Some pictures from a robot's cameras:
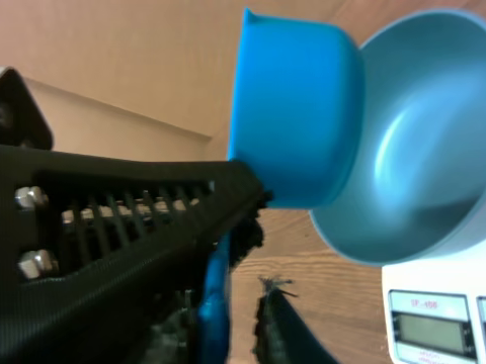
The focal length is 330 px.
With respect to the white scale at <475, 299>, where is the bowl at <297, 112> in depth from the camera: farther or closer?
closer
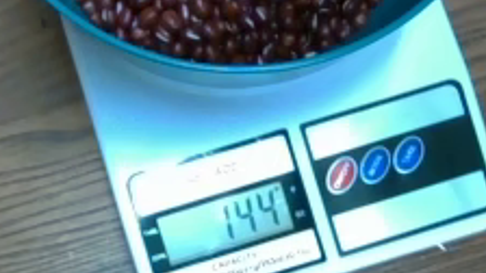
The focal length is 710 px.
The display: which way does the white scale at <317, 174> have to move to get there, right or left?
left
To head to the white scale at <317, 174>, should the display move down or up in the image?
up
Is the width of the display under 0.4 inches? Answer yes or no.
no
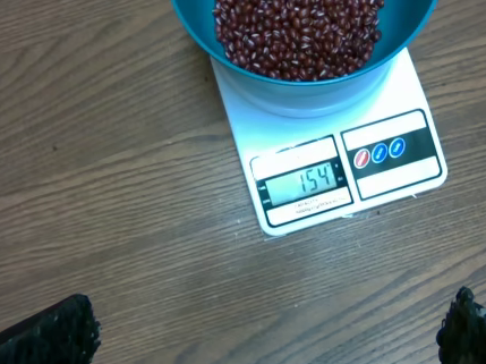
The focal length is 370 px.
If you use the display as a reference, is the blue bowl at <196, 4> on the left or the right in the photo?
left
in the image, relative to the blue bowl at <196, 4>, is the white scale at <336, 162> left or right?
right
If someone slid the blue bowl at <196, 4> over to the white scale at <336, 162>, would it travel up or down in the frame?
down
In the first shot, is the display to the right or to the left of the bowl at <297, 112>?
right
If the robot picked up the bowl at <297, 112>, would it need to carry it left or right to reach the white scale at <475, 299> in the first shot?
right
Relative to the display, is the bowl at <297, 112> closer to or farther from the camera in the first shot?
closer
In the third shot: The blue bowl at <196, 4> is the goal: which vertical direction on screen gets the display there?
up
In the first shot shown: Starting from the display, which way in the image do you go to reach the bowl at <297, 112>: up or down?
up
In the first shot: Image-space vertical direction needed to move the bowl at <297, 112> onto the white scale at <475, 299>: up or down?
down
